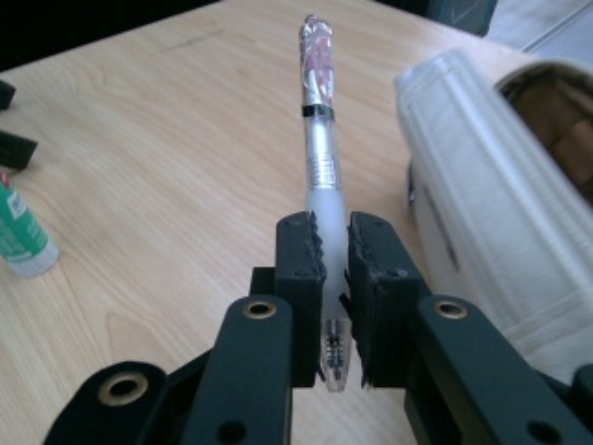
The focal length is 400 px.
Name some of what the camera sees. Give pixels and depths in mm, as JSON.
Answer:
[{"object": "pen", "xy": [321, 139], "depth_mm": 132}, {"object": "open pencil case", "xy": [499, 203], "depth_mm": 124}]

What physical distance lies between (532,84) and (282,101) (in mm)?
206

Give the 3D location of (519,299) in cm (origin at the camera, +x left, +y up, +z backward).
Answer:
(-6.1, -2.1, -11.0)

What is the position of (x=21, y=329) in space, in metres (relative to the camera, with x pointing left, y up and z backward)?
(0.145, -0.056, -0.211)

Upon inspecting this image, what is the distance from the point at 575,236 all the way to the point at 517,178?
2.6 centimetres

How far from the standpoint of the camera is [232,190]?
281 mm

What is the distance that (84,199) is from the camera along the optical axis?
0.28 metres

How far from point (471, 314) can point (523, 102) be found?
194 millimetres

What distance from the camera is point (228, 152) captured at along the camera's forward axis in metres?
0.31

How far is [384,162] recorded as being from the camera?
0.30 meters

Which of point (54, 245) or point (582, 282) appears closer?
point (582, 282)

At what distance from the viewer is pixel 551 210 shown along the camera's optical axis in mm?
110

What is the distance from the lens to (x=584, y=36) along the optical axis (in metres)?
1.92

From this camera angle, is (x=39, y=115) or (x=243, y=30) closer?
(x=39, y=115)

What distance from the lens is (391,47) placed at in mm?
434

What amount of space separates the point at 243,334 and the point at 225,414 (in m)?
0.02

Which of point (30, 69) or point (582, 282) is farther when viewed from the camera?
point (30, 69)

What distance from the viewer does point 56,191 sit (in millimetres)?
281
